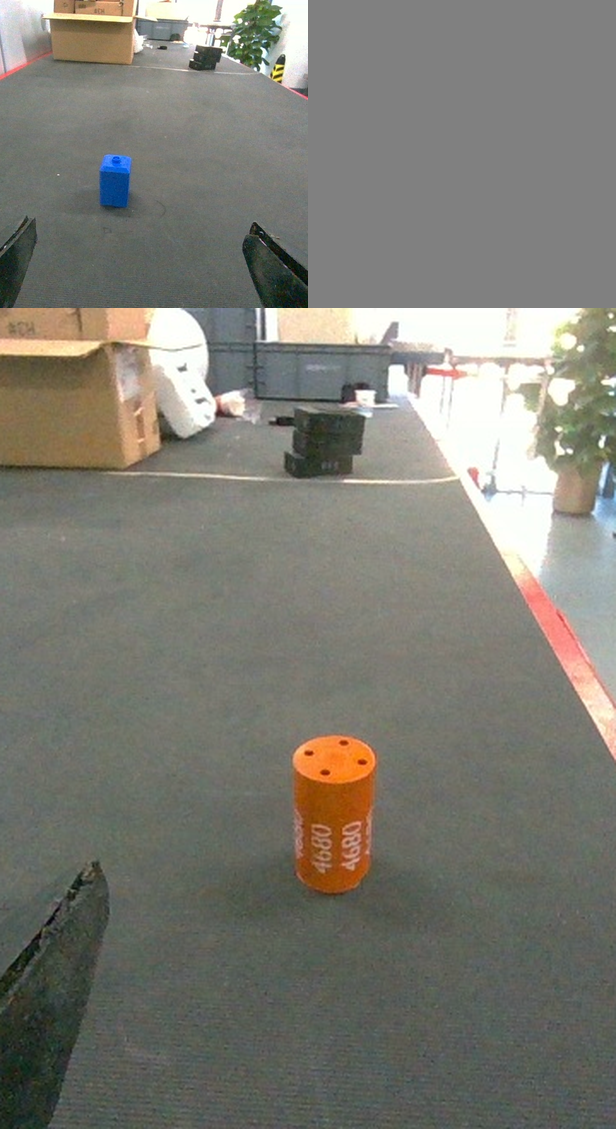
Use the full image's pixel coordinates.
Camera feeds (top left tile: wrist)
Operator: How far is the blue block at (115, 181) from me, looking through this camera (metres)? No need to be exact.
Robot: Its depth is about 0.39 metres.
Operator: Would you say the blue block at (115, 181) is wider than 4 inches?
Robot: Nope
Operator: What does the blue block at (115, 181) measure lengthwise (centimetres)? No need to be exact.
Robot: My estimate is 8 centimetres.
